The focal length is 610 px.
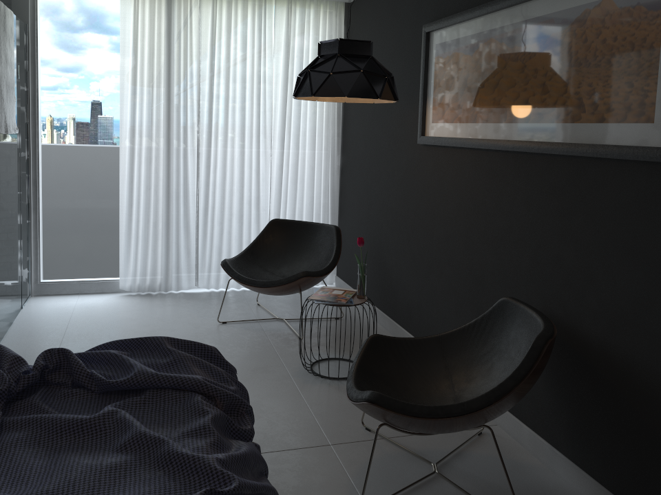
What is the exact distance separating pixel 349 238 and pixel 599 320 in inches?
116

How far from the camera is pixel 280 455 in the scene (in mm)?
2699

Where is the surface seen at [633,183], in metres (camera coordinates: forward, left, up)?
(2.15, -1.08, 0.23)

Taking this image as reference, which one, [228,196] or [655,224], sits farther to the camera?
[228,196]

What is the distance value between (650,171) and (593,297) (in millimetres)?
549

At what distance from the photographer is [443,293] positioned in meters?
3.56

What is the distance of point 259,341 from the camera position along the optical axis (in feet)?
13.3

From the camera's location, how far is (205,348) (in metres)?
2.22

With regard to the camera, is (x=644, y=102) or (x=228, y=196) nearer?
(x=644, y=102)

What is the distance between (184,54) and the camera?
473 cm

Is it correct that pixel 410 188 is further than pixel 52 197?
No

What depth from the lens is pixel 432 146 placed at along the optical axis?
3.63m

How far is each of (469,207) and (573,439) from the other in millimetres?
1238

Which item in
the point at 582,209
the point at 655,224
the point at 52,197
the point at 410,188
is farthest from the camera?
the point at 52,197

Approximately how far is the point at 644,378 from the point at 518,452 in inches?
32.8

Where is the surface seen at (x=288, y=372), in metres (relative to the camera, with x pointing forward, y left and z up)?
(3.57, 0.24, -0.72)

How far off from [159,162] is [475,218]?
9.12ft

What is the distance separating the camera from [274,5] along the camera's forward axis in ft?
16.1

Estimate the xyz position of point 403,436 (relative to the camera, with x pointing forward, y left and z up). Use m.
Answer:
(2.91, -0.34, -0.87)

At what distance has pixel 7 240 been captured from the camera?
399cm

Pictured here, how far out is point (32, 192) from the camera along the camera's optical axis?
4.71 meters

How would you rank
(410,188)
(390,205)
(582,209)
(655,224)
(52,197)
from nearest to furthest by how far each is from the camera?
(655,224)
(582,209)
(410,188)
(390,205)
(52,197)

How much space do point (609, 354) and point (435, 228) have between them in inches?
57.8
